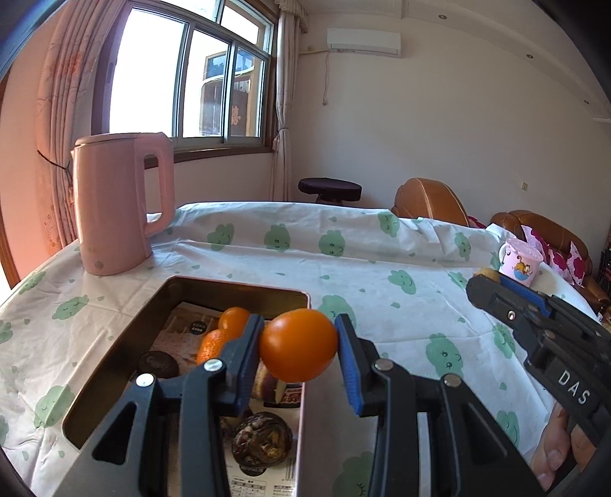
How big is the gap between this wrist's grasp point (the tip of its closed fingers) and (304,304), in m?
0.088

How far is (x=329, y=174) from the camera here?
2401 mm

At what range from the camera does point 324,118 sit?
2146mm

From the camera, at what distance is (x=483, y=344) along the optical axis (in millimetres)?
206

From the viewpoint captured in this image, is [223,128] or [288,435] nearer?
[288,435]

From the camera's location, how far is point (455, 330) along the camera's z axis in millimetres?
233

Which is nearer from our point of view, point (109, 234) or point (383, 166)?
point (109, 234)

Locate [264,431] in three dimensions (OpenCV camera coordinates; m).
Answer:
(-0.020, 0.099, 0.109)

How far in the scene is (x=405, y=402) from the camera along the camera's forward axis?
0.186 ft

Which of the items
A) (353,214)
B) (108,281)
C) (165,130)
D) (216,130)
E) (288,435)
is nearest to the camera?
(288,435)

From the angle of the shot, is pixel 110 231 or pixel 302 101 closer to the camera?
pixel 110 231

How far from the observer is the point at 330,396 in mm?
165

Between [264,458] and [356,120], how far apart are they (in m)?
2.608

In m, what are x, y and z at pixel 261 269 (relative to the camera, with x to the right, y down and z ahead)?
(-0.053, 0.011, 0.324)

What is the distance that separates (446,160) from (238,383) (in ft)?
8.813

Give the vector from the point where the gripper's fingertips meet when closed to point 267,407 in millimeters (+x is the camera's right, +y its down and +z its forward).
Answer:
(-24, 76, 21)

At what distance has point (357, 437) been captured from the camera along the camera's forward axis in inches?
5.15

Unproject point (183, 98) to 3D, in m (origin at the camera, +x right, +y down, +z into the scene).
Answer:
(-0.706, -0.999, 1.039)

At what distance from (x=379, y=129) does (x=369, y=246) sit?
224.6 cm

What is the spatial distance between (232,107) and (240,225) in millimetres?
1767

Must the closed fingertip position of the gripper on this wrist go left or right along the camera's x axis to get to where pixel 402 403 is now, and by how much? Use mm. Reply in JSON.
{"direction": "right", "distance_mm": 32}

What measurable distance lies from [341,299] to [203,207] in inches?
11.95

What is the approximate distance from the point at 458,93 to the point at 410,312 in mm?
2738

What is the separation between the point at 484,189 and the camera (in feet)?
6.204

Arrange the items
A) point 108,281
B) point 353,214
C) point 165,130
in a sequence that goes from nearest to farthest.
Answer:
point 108,281
point 353,214
point 165,130

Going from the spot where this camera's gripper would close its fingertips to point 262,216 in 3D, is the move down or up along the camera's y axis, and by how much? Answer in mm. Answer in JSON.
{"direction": "up", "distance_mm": 114}

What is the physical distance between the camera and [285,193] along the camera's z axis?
2347mm
